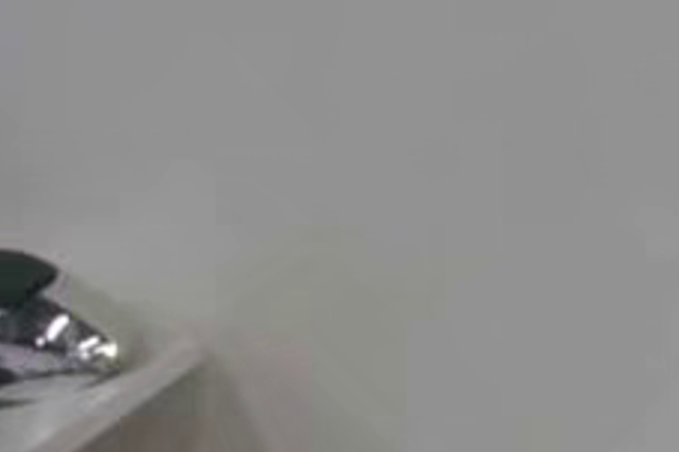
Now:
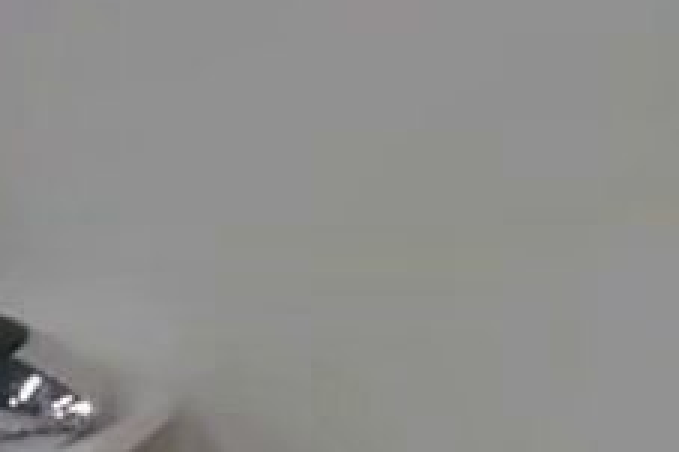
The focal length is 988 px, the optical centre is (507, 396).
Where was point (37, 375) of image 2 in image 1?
[64, 315]
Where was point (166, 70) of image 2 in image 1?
[202, 9]
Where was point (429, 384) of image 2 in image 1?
[457, 339]
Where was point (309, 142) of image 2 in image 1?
[345, 87]
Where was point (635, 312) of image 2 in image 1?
[670, 274]
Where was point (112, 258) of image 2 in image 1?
[142, 200]
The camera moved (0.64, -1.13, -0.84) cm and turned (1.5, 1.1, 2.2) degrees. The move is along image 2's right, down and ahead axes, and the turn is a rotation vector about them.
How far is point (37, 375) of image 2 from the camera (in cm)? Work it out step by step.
Same point in image 1: (64, 315)
Lens distortion: small
Without the rotation = (64, 315) rotated by (-1.5, -1.1, -2.2) degrees = (39, 358)
Disparity in y = 358 - 375 = -17 px
Pixels from centre = 358 - 396 = -38 px
Depth = (focal length * move down - pixels from centre * move ahead) / disparity = (988 * (-1.13) - (-38) * (-0.84)) / (-17) = (-1116.44 - 31.92) / (-17) = -1148.36 / (-17) = 67.6 cm
